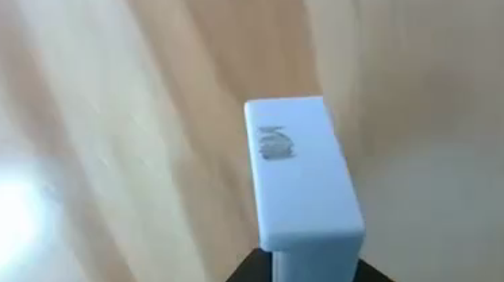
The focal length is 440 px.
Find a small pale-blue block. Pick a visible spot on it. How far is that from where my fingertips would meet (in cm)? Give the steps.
Where the fingertips would meet: at (302, 264), depth ≈ 11.0 cm
Small pale-blue block: at (297, 190), depth ≈ 7.1 cm
Ahead = object depth - fingertip depth = 7.1 - 11.0 = -3.9 cm
Right of the fingertips ≈ -0.4 cm
Down from the fingertips ≈ -1.9 cm
Distance = √(ahead² + right² + down²) = √((-3.9)² + (-0.4)² + (-1.9)²) = 4.4 cm
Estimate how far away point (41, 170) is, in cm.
13.1
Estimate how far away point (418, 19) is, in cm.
9.2
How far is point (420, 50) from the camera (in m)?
0.095
